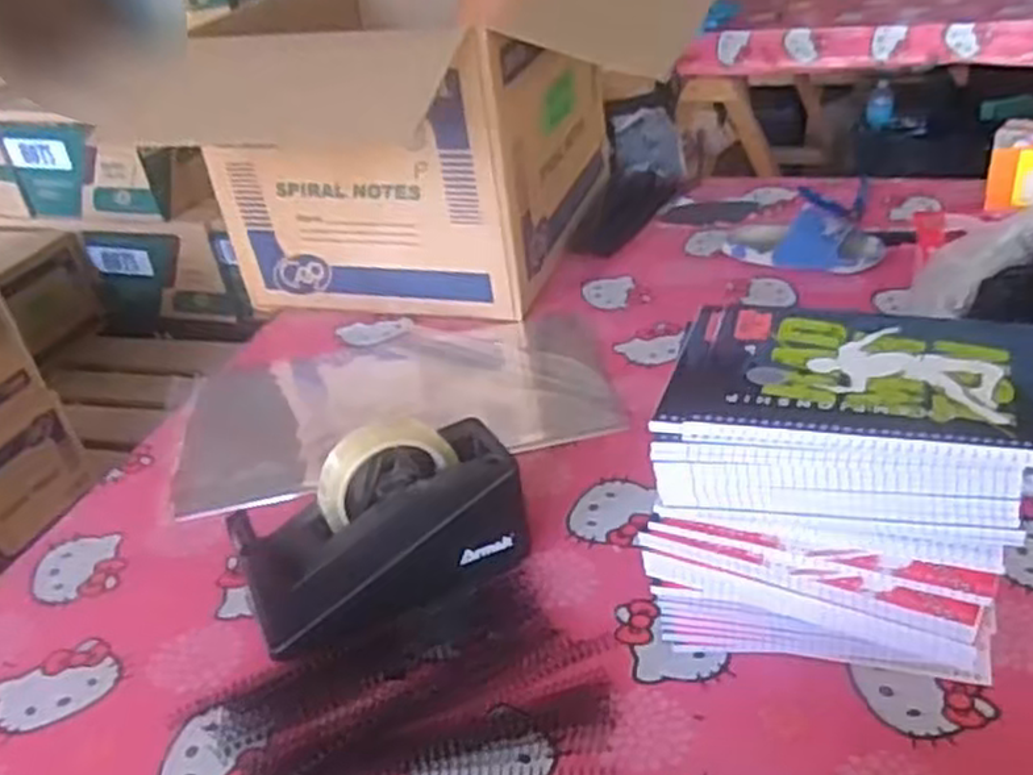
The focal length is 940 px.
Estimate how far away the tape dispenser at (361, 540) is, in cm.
65.4
